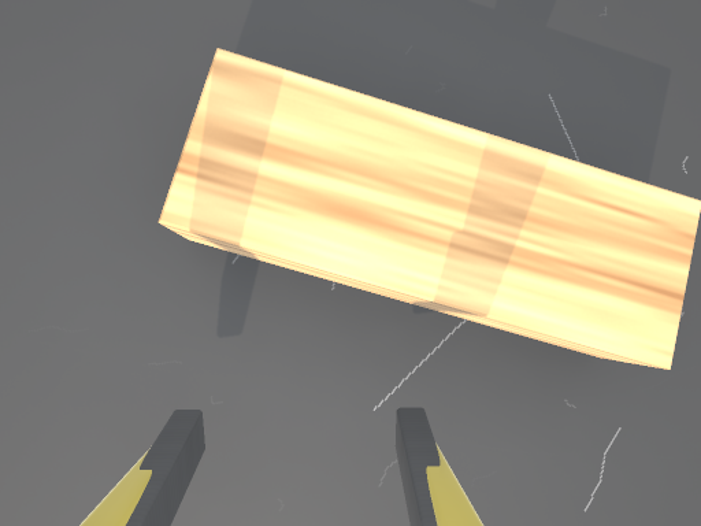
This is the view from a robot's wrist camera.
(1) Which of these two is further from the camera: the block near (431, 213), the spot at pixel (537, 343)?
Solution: spot at pixel (537, 343)
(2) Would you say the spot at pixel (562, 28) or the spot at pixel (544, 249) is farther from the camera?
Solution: spot at pixel (562, 28)
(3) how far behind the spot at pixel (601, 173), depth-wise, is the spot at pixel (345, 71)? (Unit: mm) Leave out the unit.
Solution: 27
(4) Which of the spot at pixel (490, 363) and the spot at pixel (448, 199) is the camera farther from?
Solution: spot at pixel (490, 363)
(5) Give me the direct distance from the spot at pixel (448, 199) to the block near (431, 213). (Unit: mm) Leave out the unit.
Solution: 6
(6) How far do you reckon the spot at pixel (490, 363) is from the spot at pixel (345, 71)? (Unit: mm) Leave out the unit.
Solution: 105
